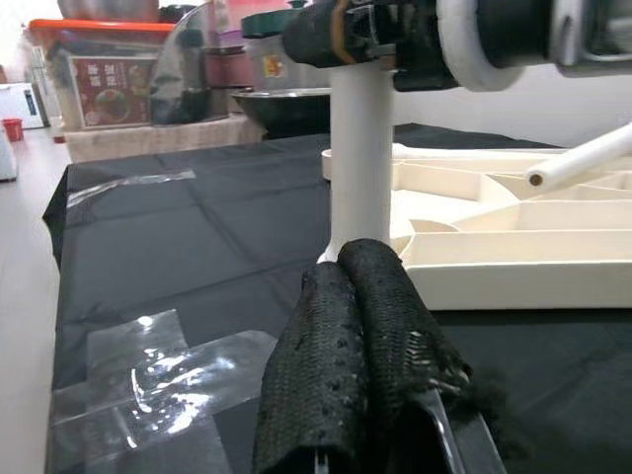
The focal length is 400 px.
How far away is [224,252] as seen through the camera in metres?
0.35

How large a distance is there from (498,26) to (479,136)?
77.4 centimetres

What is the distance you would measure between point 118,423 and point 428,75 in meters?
0.21

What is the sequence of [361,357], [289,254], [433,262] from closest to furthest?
[361,357] → [433,262] → [289,254]

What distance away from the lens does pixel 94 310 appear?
27.3 centimetres

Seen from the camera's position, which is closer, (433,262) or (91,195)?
(433,262)

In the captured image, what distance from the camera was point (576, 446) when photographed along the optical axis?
171 millimetres

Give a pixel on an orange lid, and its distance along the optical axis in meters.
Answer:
(109,26), 0.965 meters

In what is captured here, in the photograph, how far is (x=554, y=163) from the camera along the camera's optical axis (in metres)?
0.35

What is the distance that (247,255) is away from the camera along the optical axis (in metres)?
0.35

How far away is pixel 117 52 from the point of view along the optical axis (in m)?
0.99

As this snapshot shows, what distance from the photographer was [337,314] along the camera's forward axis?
67mm

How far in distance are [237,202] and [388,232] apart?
0.30 metres

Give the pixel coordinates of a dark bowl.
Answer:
(286,105)

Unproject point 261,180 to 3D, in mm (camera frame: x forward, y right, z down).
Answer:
(559, -84, -78)

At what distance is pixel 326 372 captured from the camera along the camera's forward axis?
0.06m

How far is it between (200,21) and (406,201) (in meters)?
0.98

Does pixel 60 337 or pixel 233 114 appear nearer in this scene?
pixel 60 337

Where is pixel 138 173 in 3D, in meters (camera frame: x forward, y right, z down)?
(0.607, -0.278, -0.096)
